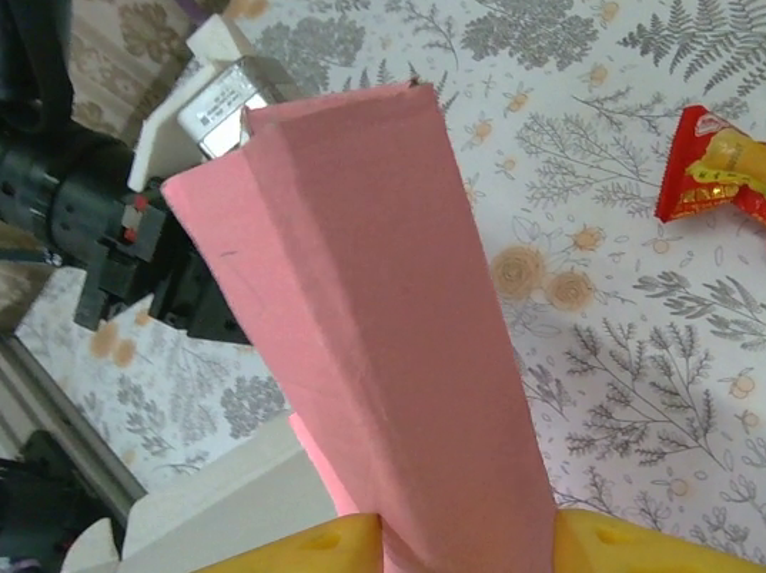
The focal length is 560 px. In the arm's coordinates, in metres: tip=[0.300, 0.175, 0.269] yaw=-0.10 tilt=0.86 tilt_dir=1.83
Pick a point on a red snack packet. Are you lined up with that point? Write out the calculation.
Red snack packet: pixel (735, 170)
Spot straight below the gripper: (467, 536)
Gap right in the picture: about 0.083 m
Gap up in the picture: about 0.192 m
Picture right, in the arm's axes = (cos(yaw), sin(yaw)) = (cos(-0.10), sin(-0.10)) = (0.995, -0.100)
Picture up, in the arm's axes = (-sin(yaw), cos(yaw)) = (0.100, 0.995)
Move = gap right * picture right + gap up * picture up = 0.083 * (0.995, -0.100) + 0.192 * (0.100, 0.995) = (0.102, 0.183) m
Goal = tip + move = (0.300, 0.175) + (0.102, 0.183) = (0.402, 0.358) m
Distance to move = sqrt(0.102^2 + 0.183^2) = 0.210 m
Lined up (within 0.02 m)? 0.210 >= 0.02, so no
